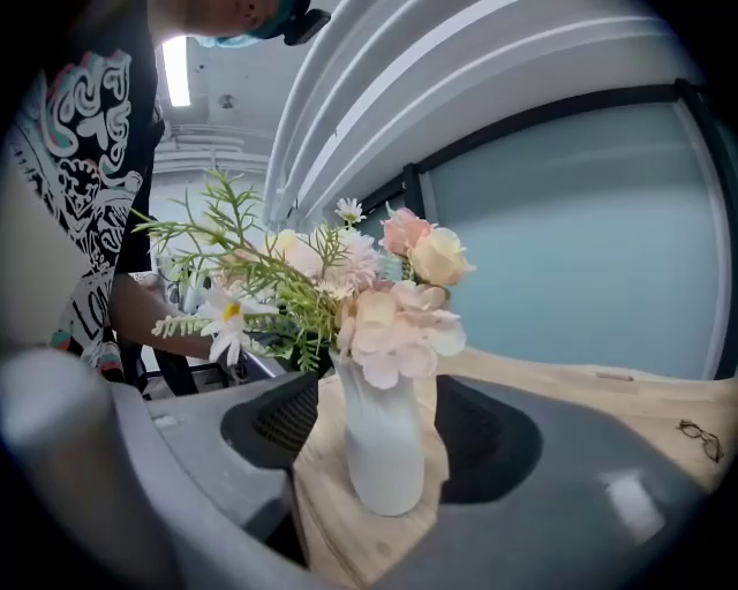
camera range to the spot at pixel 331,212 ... 177.7 centimetres.
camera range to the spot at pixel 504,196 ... 69.6 centimetres.
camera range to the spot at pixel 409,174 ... 105.3 centimetres.
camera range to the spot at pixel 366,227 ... 168.0 centimetres.
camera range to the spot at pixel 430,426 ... 31.7 centimetres.
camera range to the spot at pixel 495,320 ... 82.3 centimetres.
